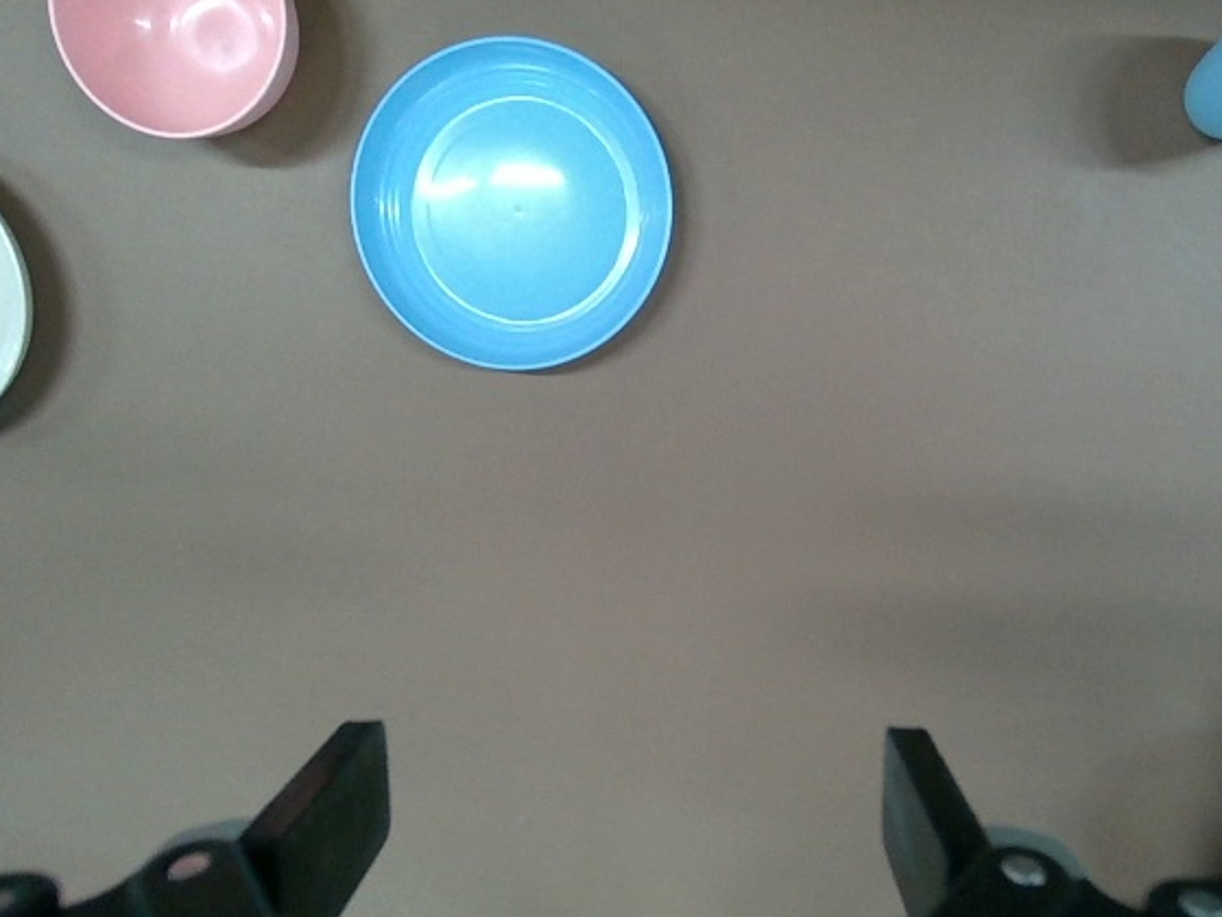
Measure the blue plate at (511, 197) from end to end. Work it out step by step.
True size ≈ 19.8 cm
Edges: (511, 38), (511, 367)
Size in pixels = 367 - 38 = 329 px
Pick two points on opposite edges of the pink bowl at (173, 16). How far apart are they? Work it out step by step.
True size ≈ 13.9 cm
Edges: (53, 25), (295, 25)
Size in pixels = 295 - 53 = 242 px
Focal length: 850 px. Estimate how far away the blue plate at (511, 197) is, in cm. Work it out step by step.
Distance = focal length · true size / size in pixels = 850 · 19.8 / 329 = 51.2 cm
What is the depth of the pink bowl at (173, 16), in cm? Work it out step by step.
Distance = focal length · true size / size in pixels = 850 · 13.9 / 242 = 48.8 cm
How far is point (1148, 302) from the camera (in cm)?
53.4
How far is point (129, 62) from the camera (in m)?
0.498
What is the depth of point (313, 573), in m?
0.581
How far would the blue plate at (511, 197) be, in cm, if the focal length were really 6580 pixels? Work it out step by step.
Distance = focal length · true size / size in pixels = 6580 · 19.8 / 329 = 396.0 cm
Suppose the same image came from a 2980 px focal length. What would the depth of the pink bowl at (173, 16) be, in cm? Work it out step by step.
Distance = focal length · true size / size in pixels = 2980 · 13.9 / 242 = 171.2 cm
